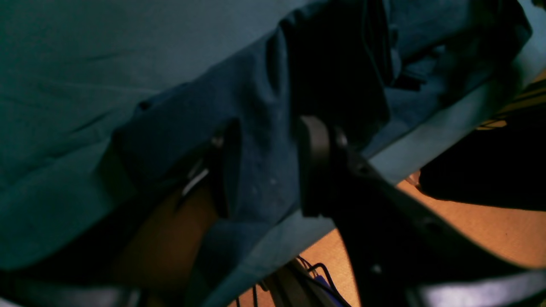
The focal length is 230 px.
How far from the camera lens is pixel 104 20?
0.190 m

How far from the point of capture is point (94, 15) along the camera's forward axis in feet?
0.620

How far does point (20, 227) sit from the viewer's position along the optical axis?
16.9 cm

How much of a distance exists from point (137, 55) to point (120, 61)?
0.047 ft

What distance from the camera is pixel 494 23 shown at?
0.791ft

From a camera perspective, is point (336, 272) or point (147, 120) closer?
point (147, 120)

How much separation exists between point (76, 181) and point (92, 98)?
6.6 cm

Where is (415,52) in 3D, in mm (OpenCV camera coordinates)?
(129, -97, 216)

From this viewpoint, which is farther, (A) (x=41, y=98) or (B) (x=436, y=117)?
(B) (x=436, y=117)

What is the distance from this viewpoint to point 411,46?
0.212m

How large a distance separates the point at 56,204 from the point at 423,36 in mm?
341

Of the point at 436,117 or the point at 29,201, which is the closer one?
the point at 29,201

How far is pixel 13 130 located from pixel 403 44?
33.0 cm

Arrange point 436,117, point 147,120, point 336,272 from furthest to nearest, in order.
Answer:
1. point 336,272
2. point 436,117
3. point 147,120

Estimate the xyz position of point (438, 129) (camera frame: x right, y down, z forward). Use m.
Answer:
(0.169, -0.028, 0.242)

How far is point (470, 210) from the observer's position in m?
1.132

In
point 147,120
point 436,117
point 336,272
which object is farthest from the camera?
point 336,272

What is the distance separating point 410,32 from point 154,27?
0.750 feet

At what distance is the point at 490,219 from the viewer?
114.9 cm

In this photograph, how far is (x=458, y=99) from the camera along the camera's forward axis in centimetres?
24.5

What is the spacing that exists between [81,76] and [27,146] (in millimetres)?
67

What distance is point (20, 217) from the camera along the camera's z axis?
169 mm

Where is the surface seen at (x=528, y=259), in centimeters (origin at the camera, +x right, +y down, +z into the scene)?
(130.9, 54.4, 117.8)
